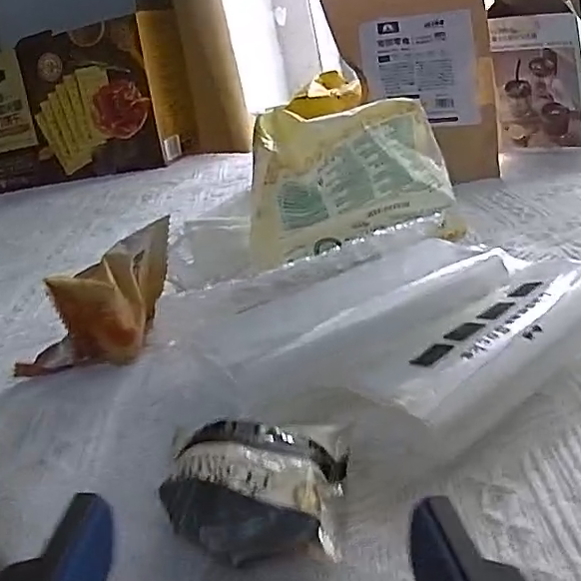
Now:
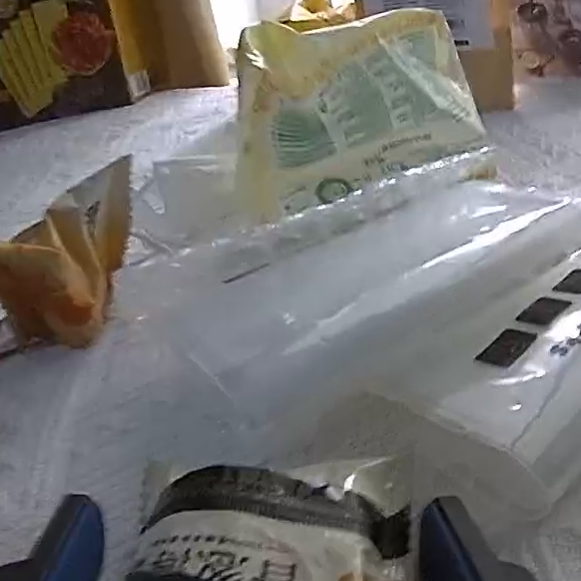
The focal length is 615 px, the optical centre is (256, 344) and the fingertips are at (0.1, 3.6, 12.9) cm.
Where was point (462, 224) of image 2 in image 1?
[416, 270]
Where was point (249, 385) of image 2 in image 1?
[248, 376]
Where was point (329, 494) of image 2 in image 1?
[295, 441]
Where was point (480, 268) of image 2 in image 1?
[416, 299]
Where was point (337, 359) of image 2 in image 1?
[309, 358]
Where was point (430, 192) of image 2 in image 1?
[396, 247]
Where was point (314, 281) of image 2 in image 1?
[304, 311]
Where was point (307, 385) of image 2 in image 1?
[287, 374]
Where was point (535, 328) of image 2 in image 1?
[454, 342]
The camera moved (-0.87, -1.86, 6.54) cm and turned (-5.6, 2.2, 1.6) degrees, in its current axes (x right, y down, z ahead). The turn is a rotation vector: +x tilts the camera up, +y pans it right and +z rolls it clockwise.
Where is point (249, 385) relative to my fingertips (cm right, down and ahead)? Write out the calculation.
In image 1: (248, 376)
Lens distortion: small
With the camera's turn undone = (248, 376) rotated by (5.6, -2.2, -1.6) degrees = (224, 316)
Disparity in y = 316 - 385 = -69 px
Pixels from centre = 316 - 344 = -28 px
Depth = (focal length × move down - pixels from centre × move ahead) / disparity = (615 × (-1.86) - (-28) × 6.54) / (-69) = (-1143.9 - (-183.12)) / (-69) = -960.78 / (-69) = 13.9 cm
Right of the camera = (x - centre x) × depth / focal length = (249 - 256) × 13.9 / 615 = -0.2 cm
Down from the camera = (y - centre y) × depth / focal length = (385 - 344) × 13.9 / 615 = 0.9 cm
Offset = (right, down, depth) - fingertips = (-0.2, 0.9, 13.9) - (0.1, 3.6, 12.9) = (-0.3, -2.7, 1.0) cm
Would the fingertips close on that exact spot? no
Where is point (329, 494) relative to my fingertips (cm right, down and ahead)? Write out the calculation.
In image 1: (295, 441)
Lens distortion: small
With the camera's turn undone = (295, 441) rotated by (5.6, -2.2, -1.6) degrees = (273, 379)
Disparity in y = 379 - 494 = -115 px
Pixels from centre = 379 - 344 = 35 px
Depth = (focal length × move down - pixels from centre × move ahead) / disparity = (615 × (-1.86) - 35 × 6.54) / (-115) = (-1143.9 - 228.9) / (-115) = -1372.8 / (-115) = 11.9 cm
Right of the camera = (x - centre x) × depth / focal length = (329 - 256) × 11.9 / 615 = 1.4 cm
Down from the camera = (y - centre y) × depth / focal length = (494 - 344) × 11.9 / 615 = 2.9 cm
Offset = (right, down, depth) - fingertips = (1.4, 2.9, 11.9) - (0.1, 3.6, 12.9) = (1.3, -0.7, -1.0) cm
Would the fingertips close on that exact spot? yes
